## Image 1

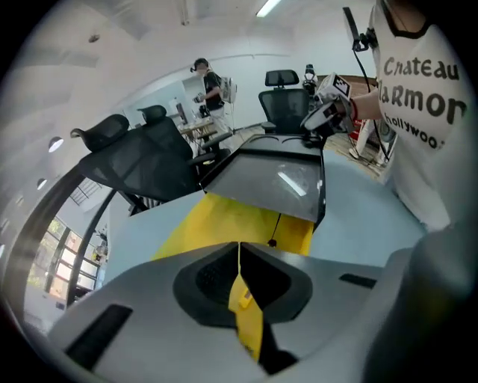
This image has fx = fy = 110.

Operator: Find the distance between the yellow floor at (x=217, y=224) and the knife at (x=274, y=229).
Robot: roughly 0.11 meters
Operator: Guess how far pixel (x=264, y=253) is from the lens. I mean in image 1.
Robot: roughly 0.08 meters
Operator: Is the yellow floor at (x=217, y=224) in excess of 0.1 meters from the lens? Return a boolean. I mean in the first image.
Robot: true
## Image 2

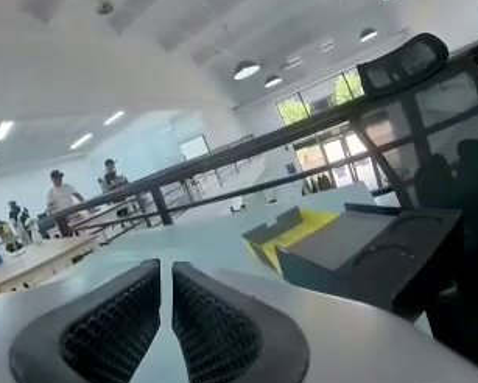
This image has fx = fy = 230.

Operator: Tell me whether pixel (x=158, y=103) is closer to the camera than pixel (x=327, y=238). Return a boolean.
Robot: false
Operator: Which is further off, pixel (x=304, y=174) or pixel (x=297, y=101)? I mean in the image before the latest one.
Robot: pixel (x=297, y=101)
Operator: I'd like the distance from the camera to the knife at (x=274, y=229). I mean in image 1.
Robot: roughly 0.18 meters
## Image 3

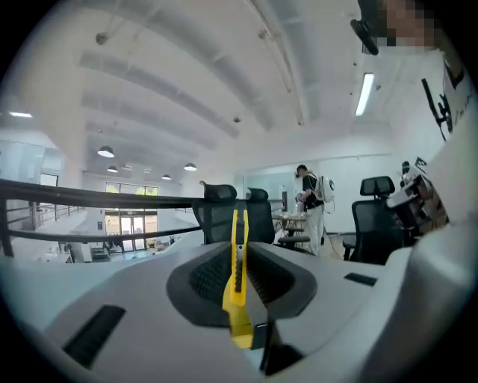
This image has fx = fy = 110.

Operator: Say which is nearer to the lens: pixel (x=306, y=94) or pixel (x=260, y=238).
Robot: pixel (x=260, y=238)
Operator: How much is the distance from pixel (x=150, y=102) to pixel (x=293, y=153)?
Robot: roughly 4.77 meters
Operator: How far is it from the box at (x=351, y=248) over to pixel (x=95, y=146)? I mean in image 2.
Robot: roughly 6.20 meters
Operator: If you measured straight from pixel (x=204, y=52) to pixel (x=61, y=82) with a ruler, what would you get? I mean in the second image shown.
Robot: roughly 3.57 meters
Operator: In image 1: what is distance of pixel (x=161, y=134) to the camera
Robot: roughly 0.78 meters
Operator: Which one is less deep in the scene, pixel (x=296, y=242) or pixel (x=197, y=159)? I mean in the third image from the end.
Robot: pixel (x=296, y=242)
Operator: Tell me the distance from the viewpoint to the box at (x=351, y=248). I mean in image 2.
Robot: roughly 0.38 meters
